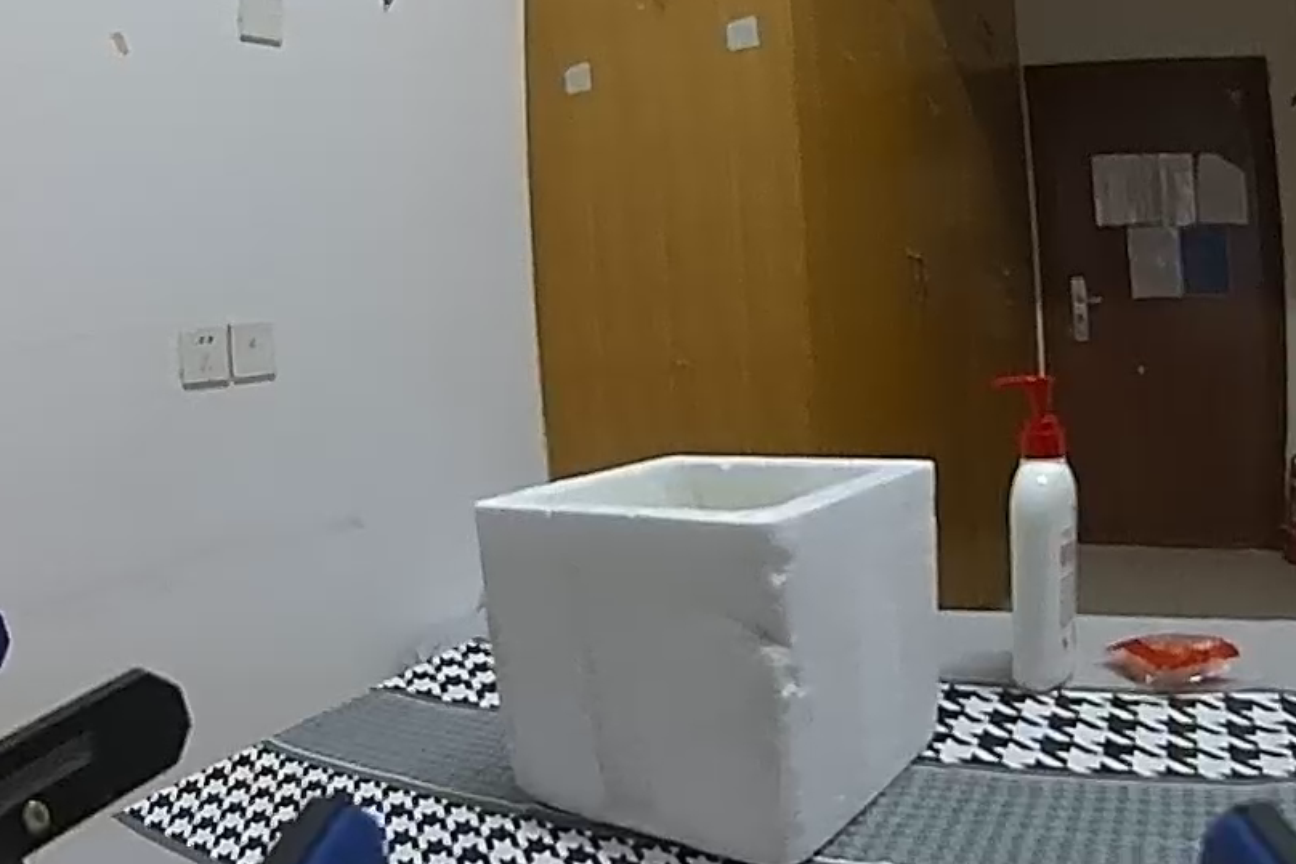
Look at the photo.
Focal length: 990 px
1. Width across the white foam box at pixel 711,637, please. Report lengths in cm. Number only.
23.2
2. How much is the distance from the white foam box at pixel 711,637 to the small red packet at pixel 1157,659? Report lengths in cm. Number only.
32.9
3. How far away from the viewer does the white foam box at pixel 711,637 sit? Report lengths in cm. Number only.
41.0
